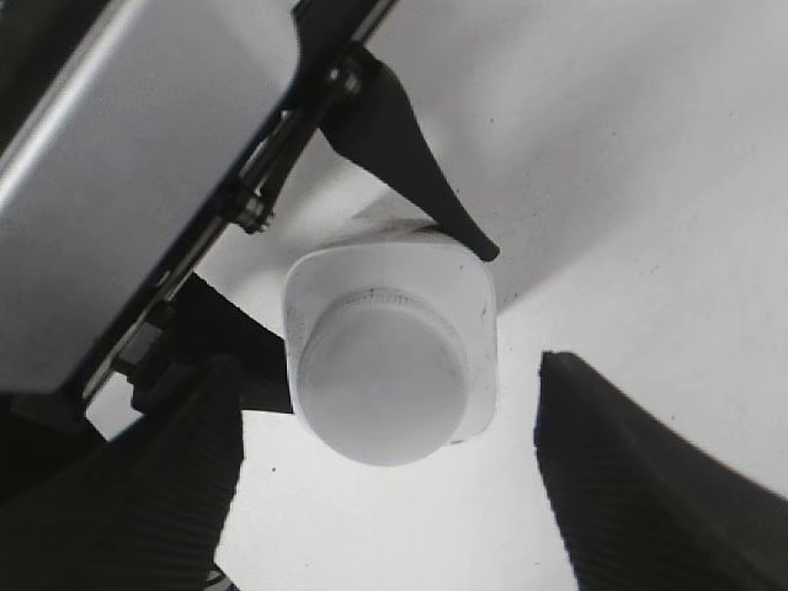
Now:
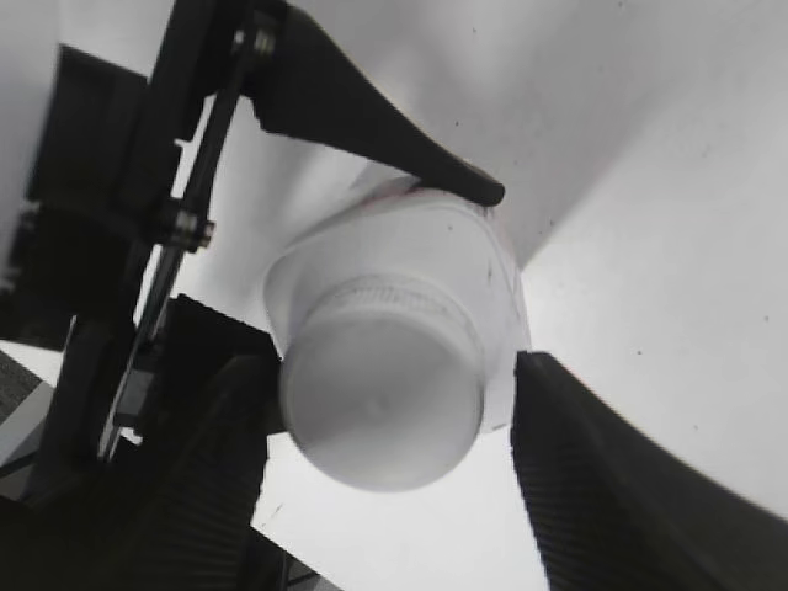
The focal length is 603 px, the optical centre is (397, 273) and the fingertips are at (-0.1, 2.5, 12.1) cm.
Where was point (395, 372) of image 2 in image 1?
[403, 367]
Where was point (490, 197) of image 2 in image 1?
[488, 254]
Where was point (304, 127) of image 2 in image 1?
[367, 158]
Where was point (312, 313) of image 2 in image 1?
[335, 306]
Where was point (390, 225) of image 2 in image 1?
[412, 253]
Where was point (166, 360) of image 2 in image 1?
[176, 321]
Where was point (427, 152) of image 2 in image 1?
[451, 203]
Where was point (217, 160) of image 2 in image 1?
[291, 165]
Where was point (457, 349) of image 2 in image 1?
[457, 359]
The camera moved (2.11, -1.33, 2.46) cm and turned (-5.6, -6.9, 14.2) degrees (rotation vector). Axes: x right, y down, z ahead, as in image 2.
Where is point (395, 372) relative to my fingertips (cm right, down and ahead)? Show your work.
Same point in image 1: (403, 367)
Lens distortion: small
Corrected for the turn = (403, 367) rotated by (5.6, 6.9, -14.2) degrees = (491, 295)
Parallax in x = 491 - 395 = 96 px
Pixels from centre = 491 - 397 = 94 px
Depth = (focal length * move right - pixels from centre * move ahead) / parallax = (603 * 2.11 - 94 * 2.46) / 96 = (1272.33 - 231.24) / 96 = 1041.09 / 96 = 10.8 cm
Right of the camera = (x - centre x) * depth / focal length = (395 - 397) * 10.8 / 603 = 0.0 cm
Down from the camera = (y - centre y) * depth / focal length = (372 - 273) * 10.8 / 603 = 1.8 cm
Offset = (right, down, depth) - fingertips = (0.0, 1.8, 10.8) - (-0.1, 2.5, 12.1) = (0.1, -0.7, -1.3) cm
Between the fingers? maybe
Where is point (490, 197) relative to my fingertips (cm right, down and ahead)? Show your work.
Same point in image 1: (488, 254)
Lens distortion: small
Corrected for the turn = (488, 254) rotated by (5.6, 6.9, -14.2) degrees = (549, 162)
Parallax in x = 549 - 490 = 59 px
Pixels from centre = 549 - 397 = 152 px
Depth = (focal length * move right - pixels from centre * move ahead) / parallax = (603 * 2.11 - 152 * 2.46) / 59 = (1272.33 - 373.92) / 59 = 898.41 / 59 = 15.2 cm
Right of the camera = (x - centre x) * depth / focal length = (490 - 397) * 15.2 / 603 = 2.3 cm
Down from the camera = (y - centre y) * depth / focal length = (197 - 273) * 15.2 / 603 = -1.9 cm
Offset = (right, down, depth) - fingertips = (2.3, -1.9, 15.2) - (-0.1, 2.5, 12.1) = (2.4, -4.4, 3.1) cm
Between the fingers? no
